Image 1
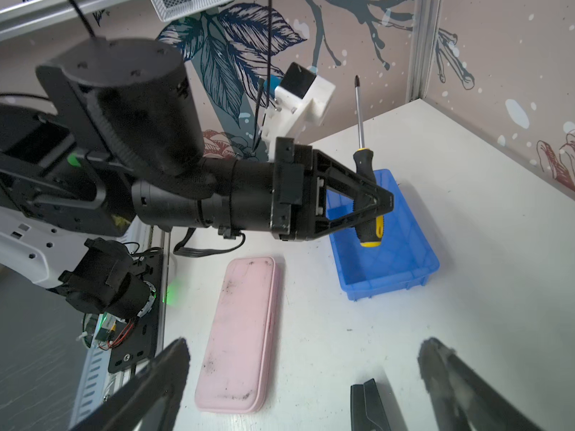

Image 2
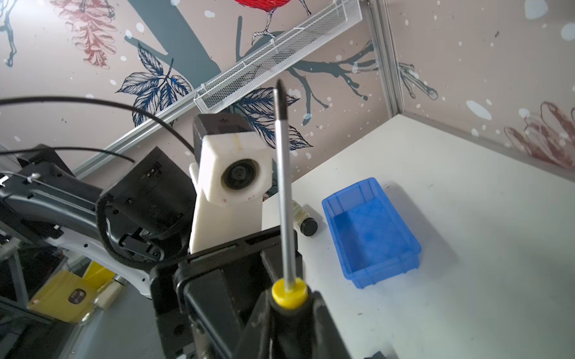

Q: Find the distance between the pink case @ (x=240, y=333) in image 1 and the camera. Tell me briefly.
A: Its depth is about 35.6 cm.
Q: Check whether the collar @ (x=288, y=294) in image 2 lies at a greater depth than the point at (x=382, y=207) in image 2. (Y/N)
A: N
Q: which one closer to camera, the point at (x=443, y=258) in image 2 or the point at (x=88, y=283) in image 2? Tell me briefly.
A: The nearer one is the point at (x=443, y=258) in image 2.
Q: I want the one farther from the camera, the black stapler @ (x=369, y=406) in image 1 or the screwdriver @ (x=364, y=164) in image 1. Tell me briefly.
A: The black stapler lies farther out.
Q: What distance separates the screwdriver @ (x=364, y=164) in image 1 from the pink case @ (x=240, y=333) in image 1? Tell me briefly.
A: Roughly 28.1 cm in a straight line.
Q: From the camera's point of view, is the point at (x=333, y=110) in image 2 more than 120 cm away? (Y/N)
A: N
